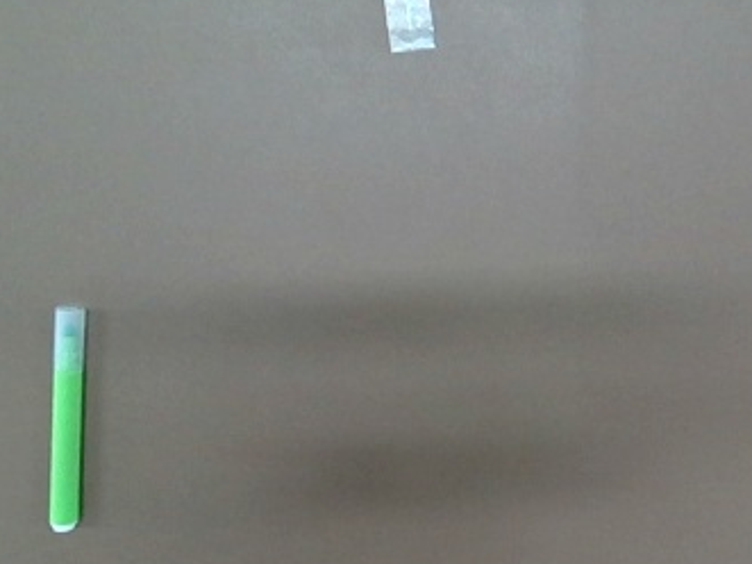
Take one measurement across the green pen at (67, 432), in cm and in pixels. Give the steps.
Real span ≈ 13.4 cm
Edge pixels: (65, 531), (70, 306)
Span in pixels = √((70 - 65)² + (531 - 306)²) = 225 px
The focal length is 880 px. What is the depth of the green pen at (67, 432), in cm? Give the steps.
Distance = focal length · real span / span in pixels = 880 · 13.4 / 225 = 52.4 cm
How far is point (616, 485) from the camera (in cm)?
52.9
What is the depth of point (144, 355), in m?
0.50
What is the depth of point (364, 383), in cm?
50.7
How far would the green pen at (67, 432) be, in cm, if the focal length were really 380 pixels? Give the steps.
Distance = focal length · real span / span in pixels = 380 · 13.4 / 225 = 22.6 cm
